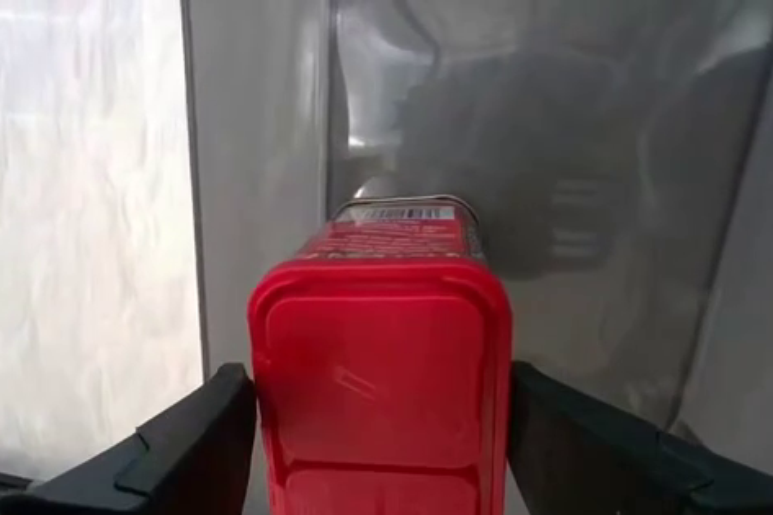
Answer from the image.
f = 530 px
distance gripper fingertips→the red spice container at 381,407?
approx. 1.4 cm
